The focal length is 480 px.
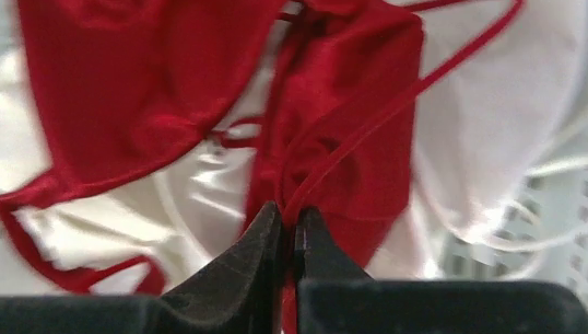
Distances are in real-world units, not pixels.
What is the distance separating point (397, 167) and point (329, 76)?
0.043 metres

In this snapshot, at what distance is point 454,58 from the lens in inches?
7.36

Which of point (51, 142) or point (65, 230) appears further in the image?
point (65, 230)

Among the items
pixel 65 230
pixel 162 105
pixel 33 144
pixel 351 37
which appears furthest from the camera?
pixel 65 230

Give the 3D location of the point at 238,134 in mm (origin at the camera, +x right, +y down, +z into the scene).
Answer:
(-24, -15, 211)

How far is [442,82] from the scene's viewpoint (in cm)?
19.1

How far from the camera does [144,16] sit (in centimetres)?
19.0

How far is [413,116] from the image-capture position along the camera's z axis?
18.2 cm

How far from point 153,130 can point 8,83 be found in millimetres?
91

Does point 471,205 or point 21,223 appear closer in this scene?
point 471,205

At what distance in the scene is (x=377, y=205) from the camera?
179 millimetres

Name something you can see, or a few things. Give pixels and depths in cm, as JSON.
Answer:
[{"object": "deep red bra", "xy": [136, 61], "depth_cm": 19.7}, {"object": "white cloth", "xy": [496, 61], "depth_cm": 18.4}]

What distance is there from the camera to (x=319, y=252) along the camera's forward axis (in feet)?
0.330

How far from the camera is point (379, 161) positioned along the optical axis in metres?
0.176

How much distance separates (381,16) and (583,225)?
0.360 ft

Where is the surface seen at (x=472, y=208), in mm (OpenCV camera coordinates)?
(72, 17, 189)

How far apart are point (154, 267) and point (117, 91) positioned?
0.093 metres

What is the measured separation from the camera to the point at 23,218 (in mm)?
261
